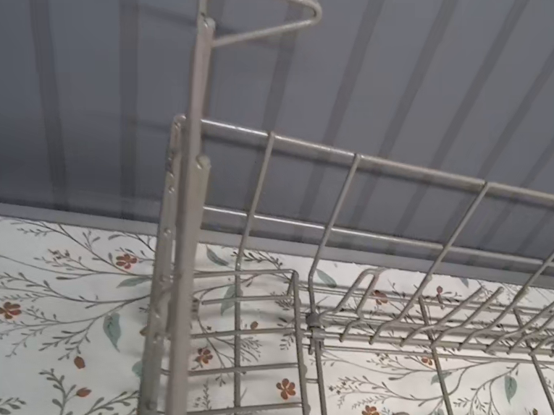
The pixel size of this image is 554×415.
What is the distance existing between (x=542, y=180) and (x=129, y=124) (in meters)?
0.41

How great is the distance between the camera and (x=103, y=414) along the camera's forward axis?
1.122 feet

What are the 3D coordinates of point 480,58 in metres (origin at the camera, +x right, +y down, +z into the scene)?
(0.176, -0.117, 0.419)

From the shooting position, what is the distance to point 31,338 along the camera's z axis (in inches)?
14.76

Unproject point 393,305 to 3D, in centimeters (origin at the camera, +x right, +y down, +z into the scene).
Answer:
(12.1, 9.4, 47.7)

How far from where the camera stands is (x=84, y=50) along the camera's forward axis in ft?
1.35

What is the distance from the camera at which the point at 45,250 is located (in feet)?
1.43

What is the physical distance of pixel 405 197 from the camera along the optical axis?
1.670ft

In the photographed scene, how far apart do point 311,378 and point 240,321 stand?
0.250 ft

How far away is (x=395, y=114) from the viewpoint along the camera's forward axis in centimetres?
44.9

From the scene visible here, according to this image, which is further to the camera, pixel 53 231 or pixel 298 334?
pixel 53 231

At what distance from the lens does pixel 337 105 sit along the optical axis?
1.453 ft

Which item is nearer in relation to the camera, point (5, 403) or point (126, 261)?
point (5, 403)

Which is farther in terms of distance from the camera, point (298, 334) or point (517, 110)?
point (517, 110)

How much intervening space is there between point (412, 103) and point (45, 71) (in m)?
0.29

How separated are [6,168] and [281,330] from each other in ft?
0.89

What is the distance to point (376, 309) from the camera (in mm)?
468

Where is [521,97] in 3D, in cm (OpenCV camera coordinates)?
(22.7, -9.3, 44.2)

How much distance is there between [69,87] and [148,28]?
0.08 m

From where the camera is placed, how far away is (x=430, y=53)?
41.5 centimetres

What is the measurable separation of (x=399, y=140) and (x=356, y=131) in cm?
4.3
